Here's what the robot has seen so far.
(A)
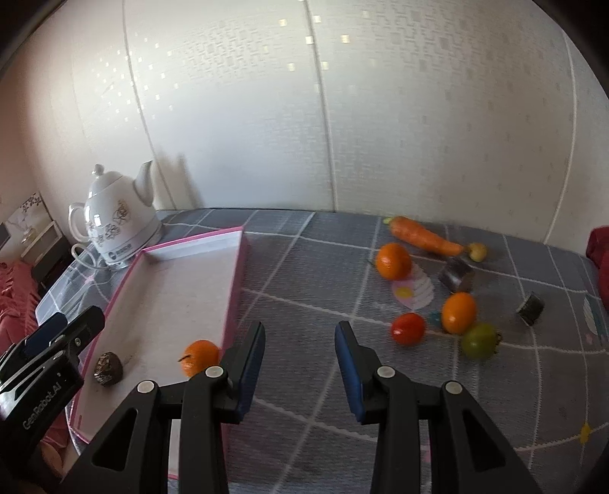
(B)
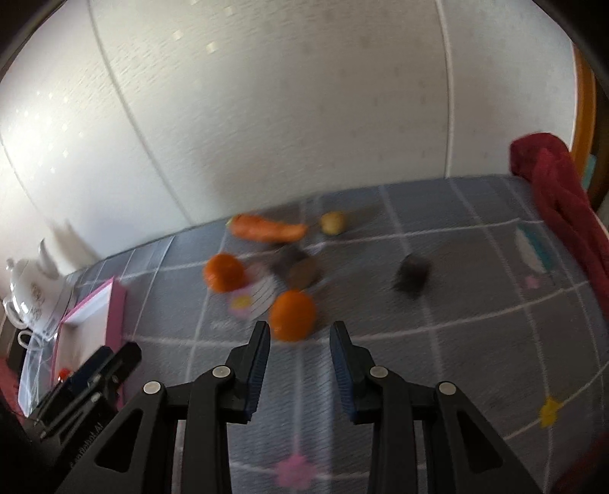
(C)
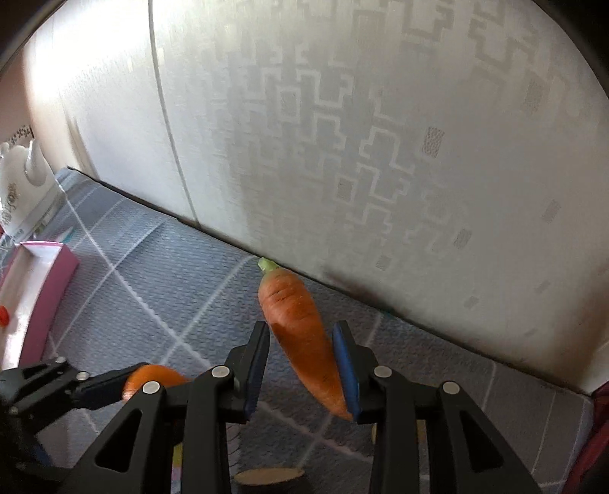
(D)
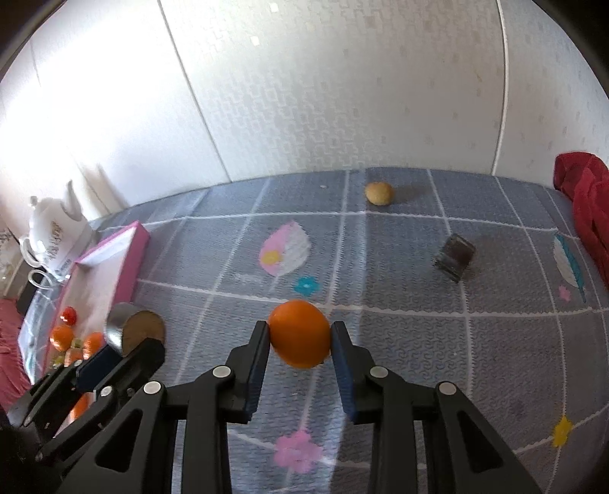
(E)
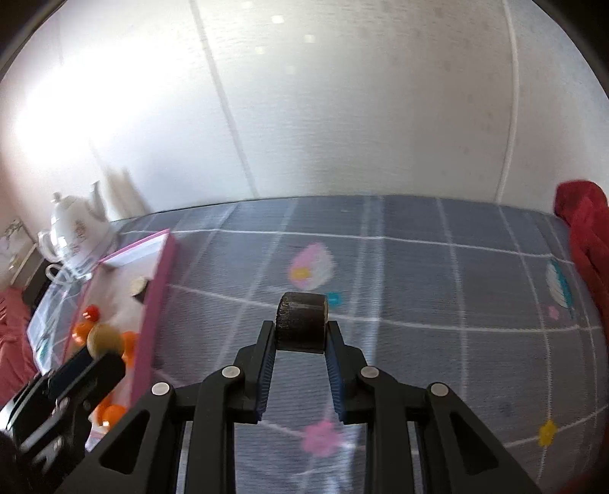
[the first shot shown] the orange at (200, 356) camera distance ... 167 millimeters.
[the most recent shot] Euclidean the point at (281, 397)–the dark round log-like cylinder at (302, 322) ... 97 millimeters.
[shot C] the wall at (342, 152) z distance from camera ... 99 millimeters.
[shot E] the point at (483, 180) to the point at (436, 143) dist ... 96 millimeters.
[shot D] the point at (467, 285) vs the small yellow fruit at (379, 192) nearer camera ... The point at (467, 285).
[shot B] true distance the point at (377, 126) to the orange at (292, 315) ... 237 millimeters.
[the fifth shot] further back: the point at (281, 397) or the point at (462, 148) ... The point at (462, 148).
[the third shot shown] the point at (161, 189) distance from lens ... 200 millimeters.
